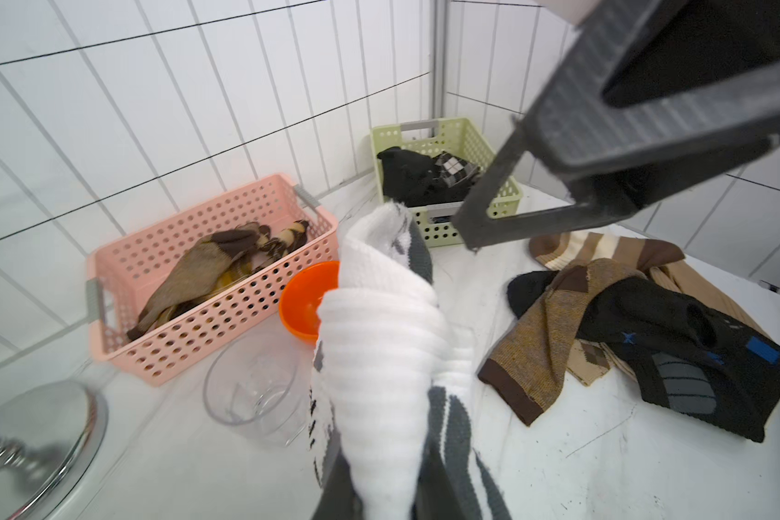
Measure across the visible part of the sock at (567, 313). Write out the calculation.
True size ≈ 20.2 cm
Edge pixels: (506, 400), (606, 259)
Size in pixels = √((606 - 506)² + (400 - 259)²) = 173 px
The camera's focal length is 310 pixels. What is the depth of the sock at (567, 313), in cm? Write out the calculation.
Distance from the camera = focal length · true size / size in pixels = 310 · 20.2 / 173 = 36.2 cm
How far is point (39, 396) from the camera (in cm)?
34.0
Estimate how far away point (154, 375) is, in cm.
35.9
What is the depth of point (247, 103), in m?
0.51
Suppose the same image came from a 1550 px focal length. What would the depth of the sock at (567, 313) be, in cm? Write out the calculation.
Distance from the camera = focal length · true size / size in pixels = 1550 · 20.2 / 173 = 181.0 cm
